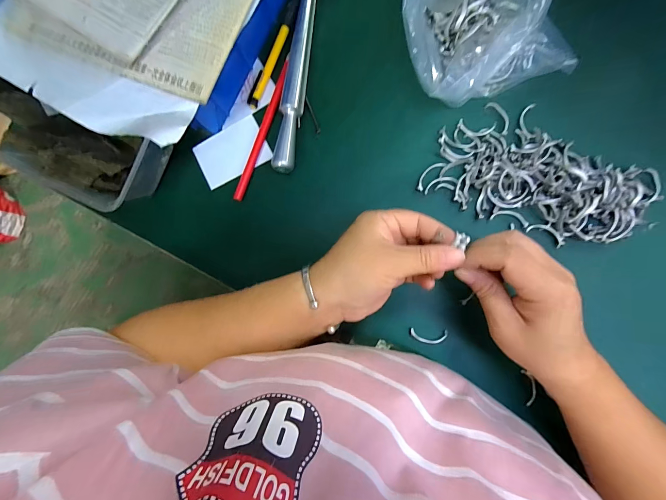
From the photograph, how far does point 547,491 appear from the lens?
18.0cm

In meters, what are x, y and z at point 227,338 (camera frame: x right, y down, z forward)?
(-0.081, 0.067, 0.236)

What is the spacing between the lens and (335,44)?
1.061 ft

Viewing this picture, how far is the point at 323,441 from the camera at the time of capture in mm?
154

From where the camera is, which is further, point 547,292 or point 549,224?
point 549,224

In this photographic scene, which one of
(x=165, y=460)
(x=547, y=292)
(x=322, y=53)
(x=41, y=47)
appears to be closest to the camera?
(x=165, y=460)

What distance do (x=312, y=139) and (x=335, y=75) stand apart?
7.2 cm

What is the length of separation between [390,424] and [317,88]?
309 millimetres

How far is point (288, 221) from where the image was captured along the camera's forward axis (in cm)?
33.5

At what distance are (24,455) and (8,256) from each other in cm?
150.7

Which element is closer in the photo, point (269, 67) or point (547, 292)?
point (547, 292)

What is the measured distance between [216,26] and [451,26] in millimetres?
205

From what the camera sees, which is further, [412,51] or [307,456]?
[412,51]

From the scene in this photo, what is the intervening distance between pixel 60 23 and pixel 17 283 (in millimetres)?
1391

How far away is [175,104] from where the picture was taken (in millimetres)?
242

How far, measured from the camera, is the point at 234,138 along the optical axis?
0.329 meters

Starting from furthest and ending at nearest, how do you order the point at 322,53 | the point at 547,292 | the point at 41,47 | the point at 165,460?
the point at 322,53, the point at 41,47, the point at 547,292, the point at 165,460

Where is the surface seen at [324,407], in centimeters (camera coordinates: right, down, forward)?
(-0.5, 8.6, 16.9)

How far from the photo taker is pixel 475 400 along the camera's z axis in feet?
0.787

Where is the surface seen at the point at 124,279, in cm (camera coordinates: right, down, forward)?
(-75.8, 10.6, 112.1)

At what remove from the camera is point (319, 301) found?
225 mm

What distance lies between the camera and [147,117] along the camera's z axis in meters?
0.244

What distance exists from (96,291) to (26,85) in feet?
3.588
